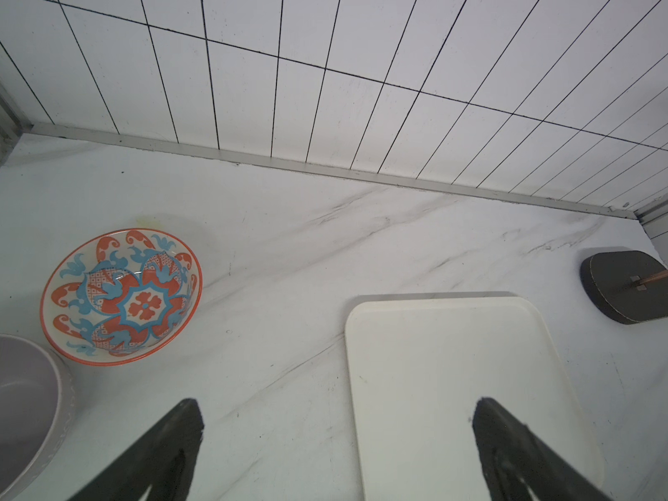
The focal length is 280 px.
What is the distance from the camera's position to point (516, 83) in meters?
0.374

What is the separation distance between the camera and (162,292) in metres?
0.289

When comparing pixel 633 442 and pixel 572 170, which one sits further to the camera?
pixel 572 170

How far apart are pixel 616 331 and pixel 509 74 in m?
0.421

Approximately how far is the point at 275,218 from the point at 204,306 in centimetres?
13.9

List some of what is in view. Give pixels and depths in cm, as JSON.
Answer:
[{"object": "patterned bowl", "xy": [120, 298], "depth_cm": 27.8}]

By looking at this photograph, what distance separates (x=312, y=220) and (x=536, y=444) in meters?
0.346

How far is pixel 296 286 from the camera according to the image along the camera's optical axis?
0.347 m

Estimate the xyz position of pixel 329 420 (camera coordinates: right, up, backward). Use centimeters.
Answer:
(-0.5, -16.6, -29.3)

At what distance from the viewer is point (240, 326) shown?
310 millimetres

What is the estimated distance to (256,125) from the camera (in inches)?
15.55

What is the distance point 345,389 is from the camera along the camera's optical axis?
30.9 cm

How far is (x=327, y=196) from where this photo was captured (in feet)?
1.393

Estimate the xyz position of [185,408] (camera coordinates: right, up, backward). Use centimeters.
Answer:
(-4.6, -4.6, -8.7)

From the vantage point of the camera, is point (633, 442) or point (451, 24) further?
point (633, 442)

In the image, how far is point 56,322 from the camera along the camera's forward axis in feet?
0.759

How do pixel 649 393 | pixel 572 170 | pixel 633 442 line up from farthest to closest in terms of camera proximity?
pixel 572 170 > pixel 649 393 > pixel 633 442

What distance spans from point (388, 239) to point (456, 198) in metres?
0.171
